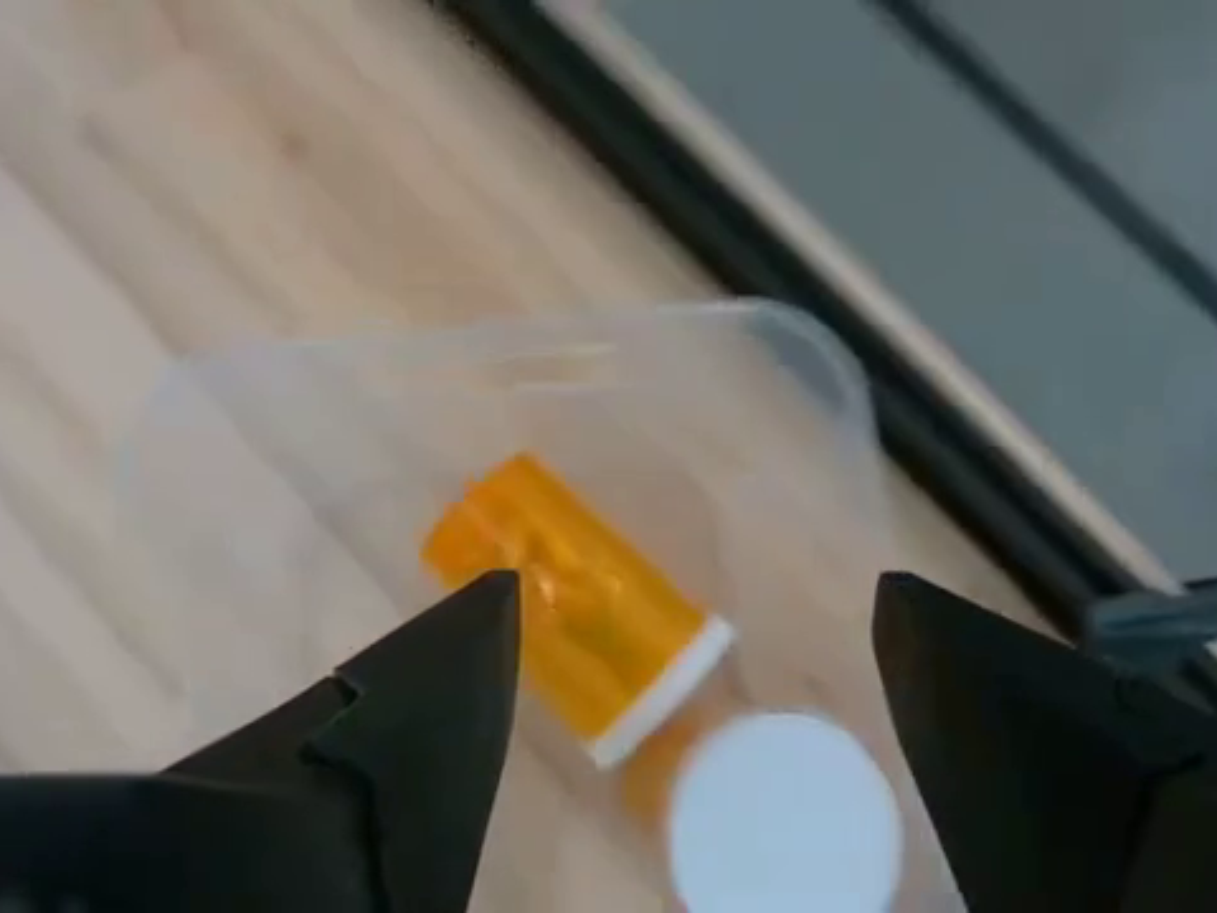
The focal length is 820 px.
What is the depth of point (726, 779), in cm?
15.8
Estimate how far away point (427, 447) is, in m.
0.238
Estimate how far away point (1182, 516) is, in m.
0.908
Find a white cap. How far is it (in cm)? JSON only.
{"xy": [784, 820], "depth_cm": 15.7}
